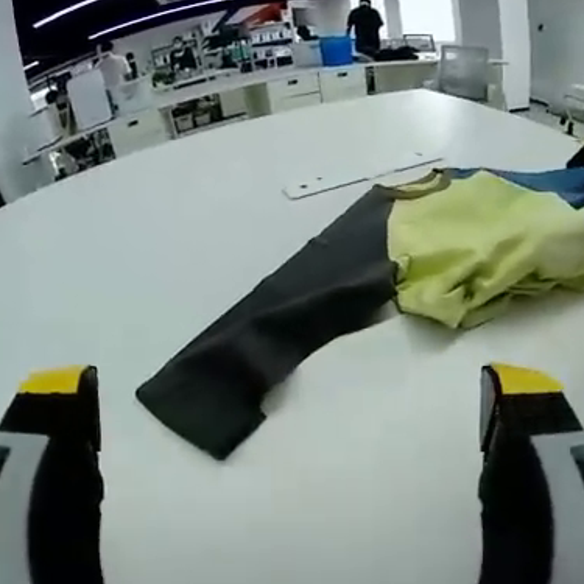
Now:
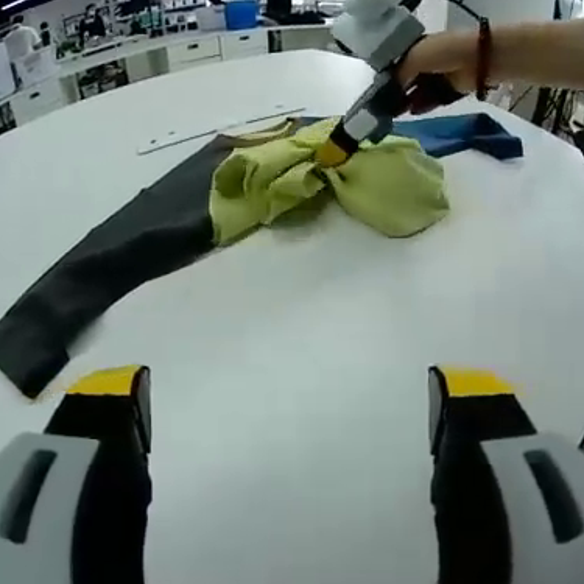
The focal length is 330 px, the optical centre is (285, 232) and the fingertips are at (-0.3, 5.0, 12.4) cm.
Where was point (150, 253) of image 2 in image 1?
[336, 310]
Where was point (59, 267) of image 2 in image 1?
[241, 321]
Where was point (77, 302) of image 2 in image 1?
[266, 359]
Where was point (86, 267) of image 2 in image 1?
[272, 322]
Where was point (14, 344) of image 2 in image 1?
[193, 402]
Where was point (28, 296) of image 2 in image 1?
[203, 350]
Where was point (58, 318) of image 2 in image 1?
[251, 376]
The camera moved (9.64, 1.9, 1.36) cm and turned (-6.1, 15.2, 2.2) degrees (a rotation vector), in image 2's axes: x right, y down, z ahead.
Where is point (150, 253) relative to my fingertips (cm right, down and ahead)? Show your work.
Same point in image 1: (336, 310)
Lens distortion: too large to triangulate
Depth by eye ≈ 26.0 cm
Right of the camera ≈ -11.4 cm
Down from the camera ≈ 1.7 cm
From the fingertips = (right, down, depth) - fingertips = (-11.4, 1.7, 26.0) - (-0.3, 5.0, 12.4) = (-11.1, -3.3, 13.6) cm
Between the fingers? no
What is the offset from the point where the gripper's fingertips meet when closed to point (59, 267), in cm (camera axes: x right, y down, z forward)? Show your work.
Same point in image 1: (241, 321)
Lens distortion: too large to triangulate
Depth by eye ≈ 23.8 cm
Right of the camera ≈ -19.8 cm
Down from the camera ≈ 3.0 cm
From the fingertips = (right, down, depth) - fingertips = (-19.8, 3.0, 23.8) - (-0.3, 5.0, 12.4) = (-19.5, -2.0, 11.4) cm
Between the fingers? no
